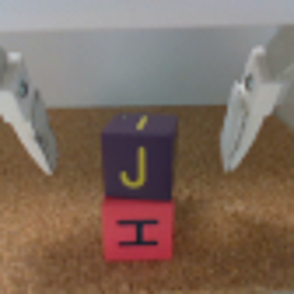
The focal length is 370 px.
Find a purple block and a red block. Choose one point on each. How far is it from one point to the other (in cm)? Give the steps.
Purple block: at (138, 148), depth ≈ 17.0 cm
Red block: at (131, 229), depth ≈ 18.3 cm
Gap in the image plane ≈ 4.0 cm
Depth gap = 18.3 - 17.0 = 1.3 cm
Total distance = √(gap in the image plane² + depth gap²) = √(4.0² + 1.3²) = 4.2 cm
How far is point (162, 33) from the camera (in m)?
0.42
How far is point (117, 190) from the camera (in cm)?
18.0
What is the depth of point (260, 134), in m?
0.36
